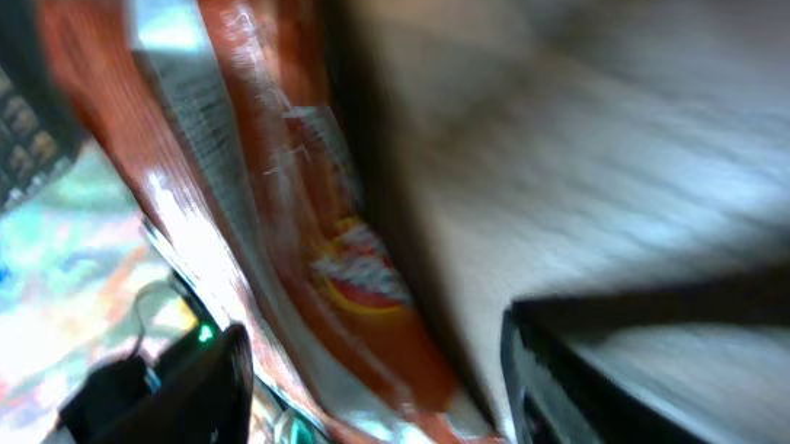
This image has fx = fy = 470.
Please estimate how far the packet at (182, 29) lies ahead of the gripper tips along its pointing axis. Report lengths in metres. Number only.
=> 0.015
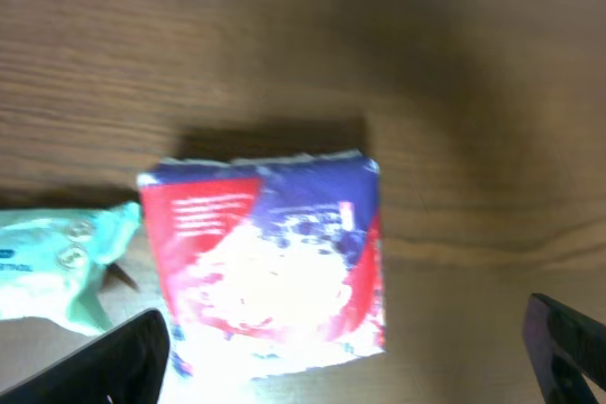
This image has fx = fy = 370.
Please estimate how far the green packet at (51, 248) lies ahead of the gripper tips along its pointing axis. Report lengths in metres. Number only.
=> 0.088
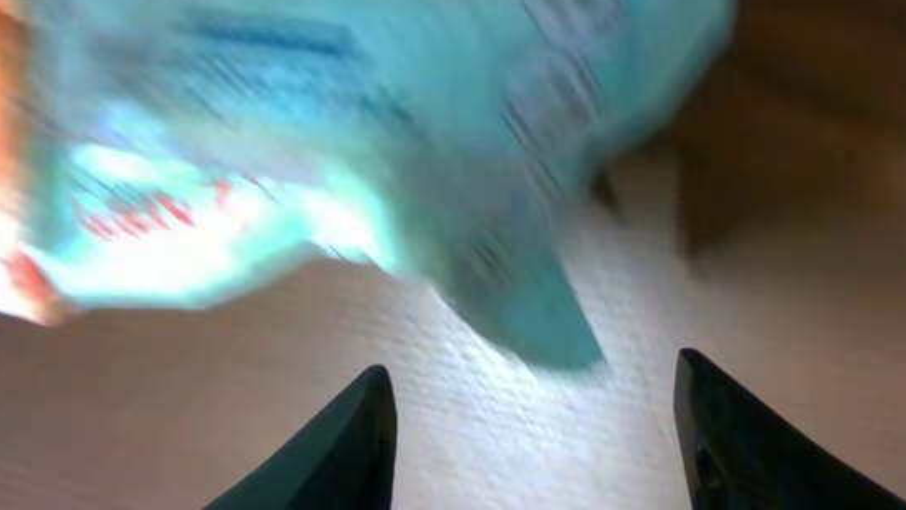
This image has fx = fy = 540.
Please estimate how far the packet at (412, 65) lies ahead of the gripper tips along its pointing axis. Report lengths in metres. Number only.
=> 0.014
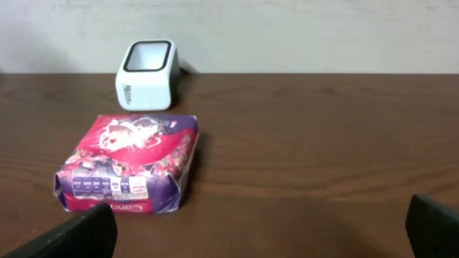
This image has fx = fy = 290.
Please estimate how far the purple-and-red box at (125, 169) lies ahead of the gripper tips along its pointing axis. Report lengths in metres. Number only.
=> 0.163
